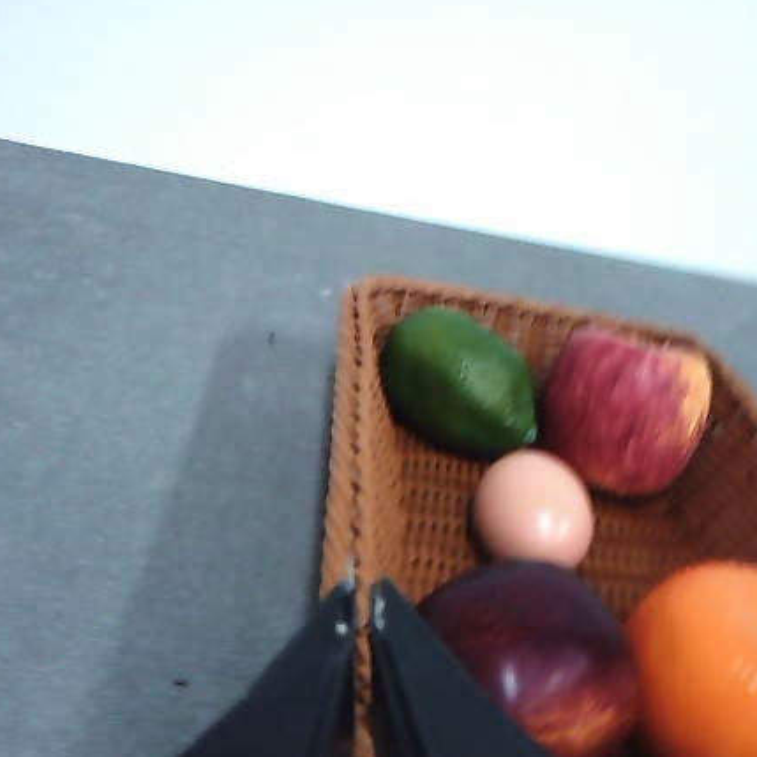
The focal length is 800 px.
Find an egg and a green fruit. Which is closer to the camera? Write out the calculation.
Egg: pixel (533, 512), depth: about 29.3 cm
Green fruit: pixel (456, 380), depth: about 35.6 cm
Depths: 29.3 < 35.6
Closer: egg
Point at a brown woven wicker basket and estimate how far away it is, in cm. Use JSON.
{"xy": [754, 502], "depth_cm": 33.7}
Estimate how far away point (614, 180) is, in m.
0.71
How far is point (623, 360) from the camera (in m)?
0.34
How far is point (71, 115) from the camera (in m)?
0.68
